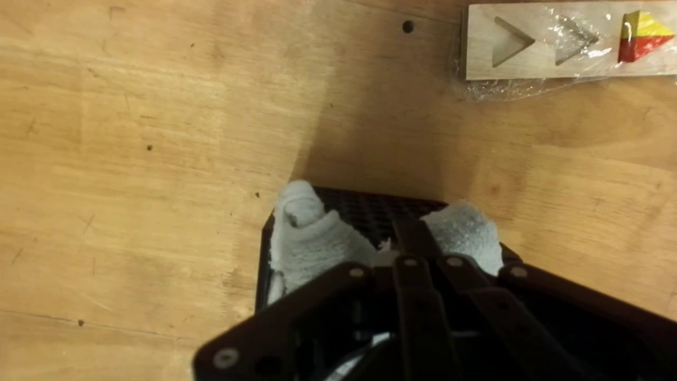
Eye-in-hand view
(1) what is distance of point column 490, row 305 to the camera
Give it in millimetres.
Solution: approx. 98 mm
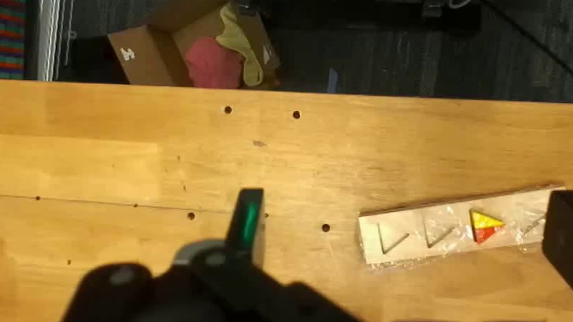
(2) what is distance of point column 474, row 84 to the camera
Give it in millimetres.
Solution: approx. 1262 mm
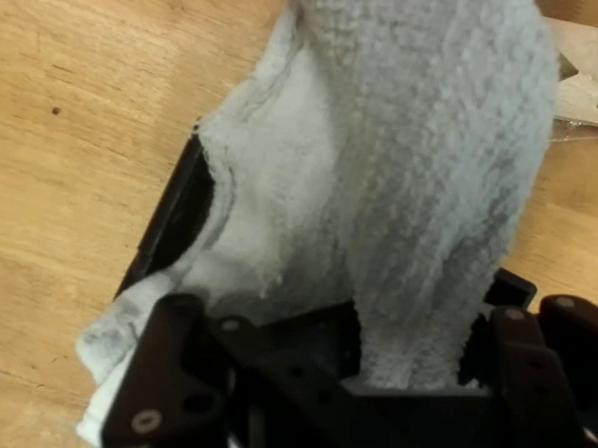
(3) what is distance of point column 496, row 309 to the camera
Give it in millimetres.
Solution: approx. 127 mm
